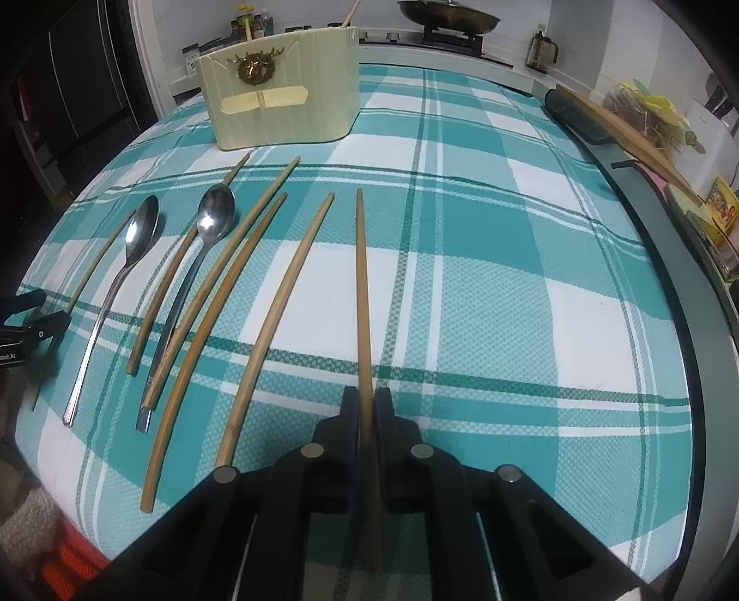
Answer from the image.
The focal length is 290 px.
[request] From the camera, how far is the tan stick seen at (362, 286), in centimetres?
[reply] 15.9
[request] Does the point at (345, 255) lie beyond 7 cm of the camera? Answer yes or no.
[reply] yes
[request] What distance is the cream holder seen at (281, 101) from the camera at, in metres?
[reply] 0.206
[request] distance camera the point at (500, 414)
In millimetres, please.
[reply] 122
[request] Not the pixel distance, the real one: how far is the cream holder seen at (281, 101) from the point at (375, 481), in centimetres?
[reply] 30.8
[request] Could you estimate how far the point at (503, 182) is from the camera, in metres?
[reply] 0.217
